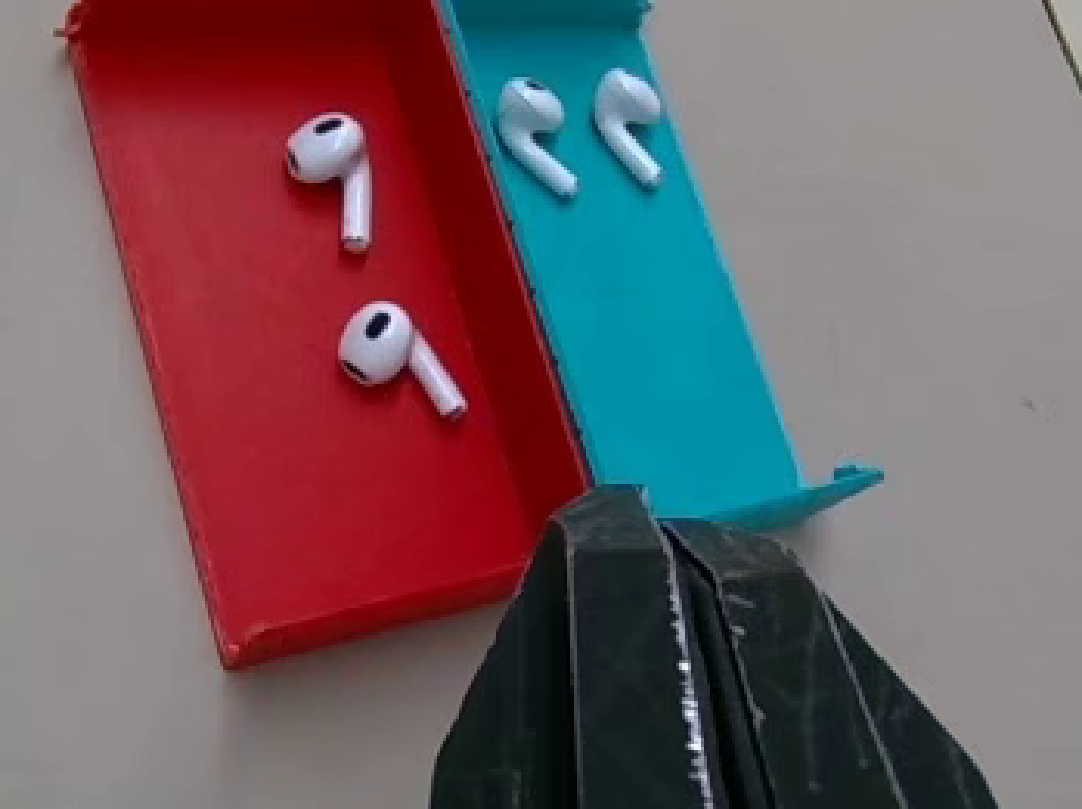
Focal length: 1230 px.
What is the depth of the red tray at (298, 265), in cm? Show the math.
Physical size ≈ 7.9 cm
Edge pixels: (135, 307), (502, 214)
Apparent size = √((502 - 135)² + (307 - 214)²) = 379 px
Distance = focal length · physical size / apparent size = 1230 · 7.9 / 379 = 25.6 cm
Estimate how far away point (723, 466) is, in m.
0.295
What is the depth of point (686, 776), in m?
0.063
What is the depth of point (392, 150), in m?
0.285
